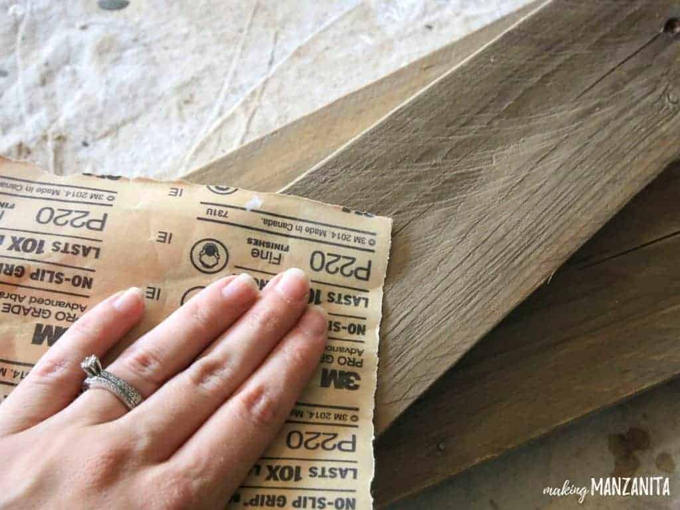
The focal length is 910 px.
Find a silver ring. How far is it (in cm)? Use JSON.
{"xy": [109, 383], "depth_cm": 26.5}
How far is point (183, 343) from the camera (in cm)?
27.2
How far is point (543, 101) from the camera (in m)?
0.32
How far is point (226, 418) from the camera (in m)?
0.27
